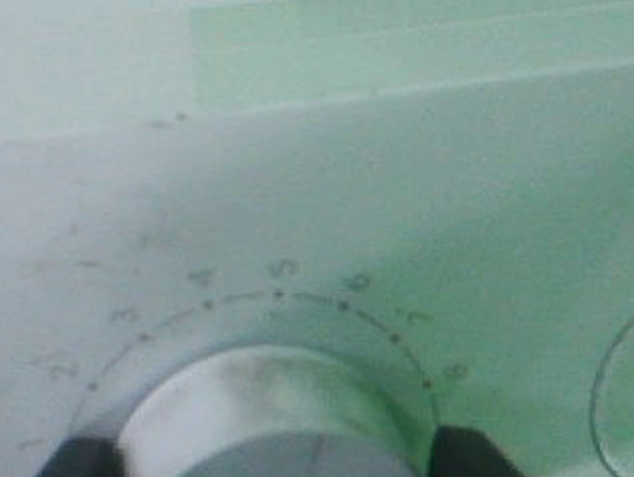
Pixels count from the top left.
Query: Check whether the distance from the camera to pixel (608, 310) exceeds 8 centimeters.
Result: yes
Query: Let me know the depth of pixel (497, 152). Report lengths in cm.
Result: 11.9
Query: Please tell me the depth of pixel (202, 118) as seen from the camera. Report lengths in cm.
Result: 10.9
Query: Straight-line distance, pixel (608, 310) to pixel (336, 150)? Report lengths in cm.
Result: 4.2
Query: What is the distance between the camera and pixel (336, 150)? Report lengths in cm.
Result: 11.4
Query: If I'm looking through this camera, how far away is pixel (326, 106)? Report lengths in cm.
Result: 11.2
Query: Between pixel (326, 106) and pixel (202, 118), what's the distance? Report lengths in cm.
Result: 1.4
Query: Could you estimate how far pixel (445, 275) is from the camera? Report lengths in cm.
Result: 12.2
